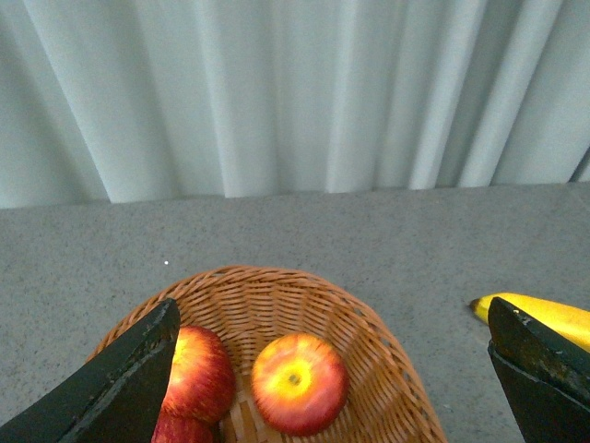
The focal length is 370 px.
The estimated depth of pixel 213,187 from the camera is 21 inches.
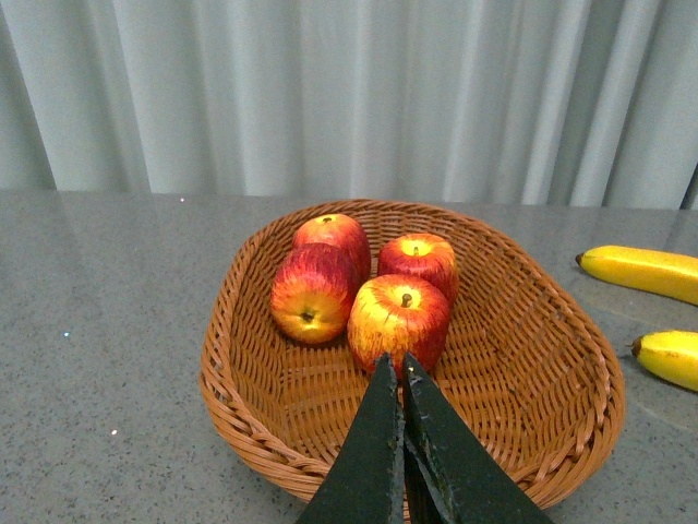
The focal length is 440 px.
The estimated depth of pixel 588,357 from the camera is 10 inches.
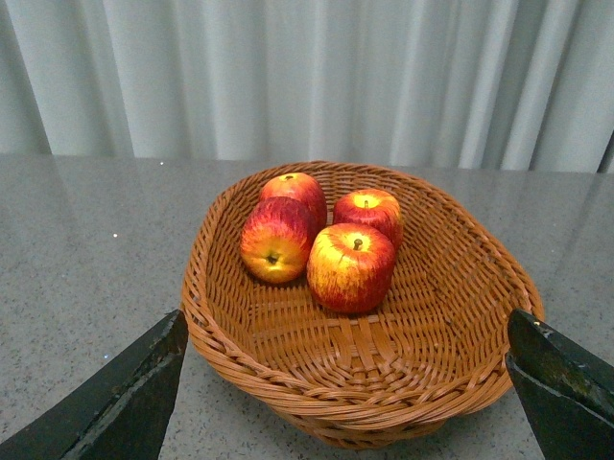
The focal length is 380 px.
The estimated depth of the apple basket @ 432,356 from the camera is 11 inches.
